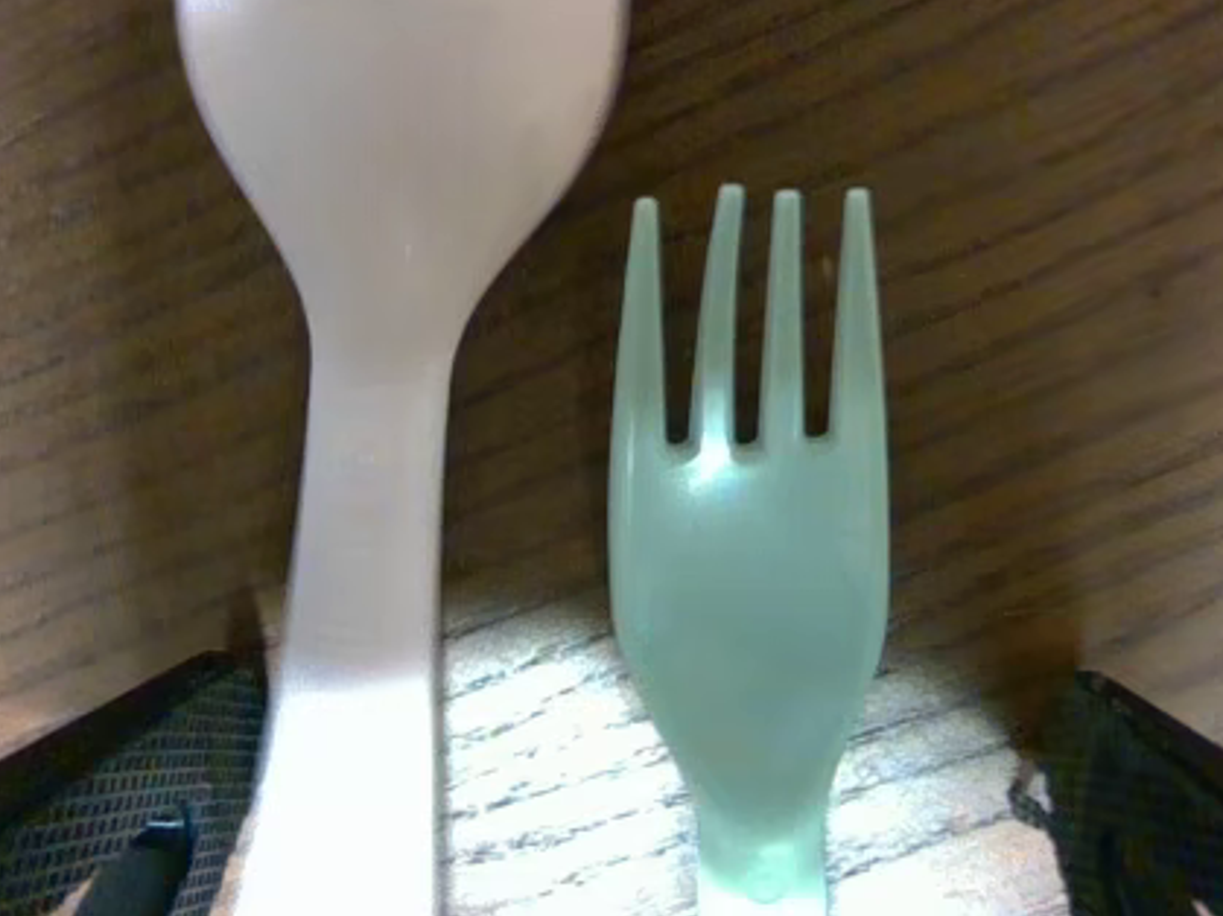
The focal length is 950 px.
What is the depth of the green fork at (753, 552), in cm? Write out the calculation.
True span ~ 2.6 cm
Opposite edges: (608, 552), (888, 552)
Span in the image = 888 - 608 = 280 px
Depth = focal length * true span / span in the image = 950 * 2.6 / 280 = 8.8 cm
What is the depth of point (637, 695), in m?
0.096
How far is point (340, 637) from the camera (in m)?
0.095
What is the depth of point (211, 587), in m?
0.094
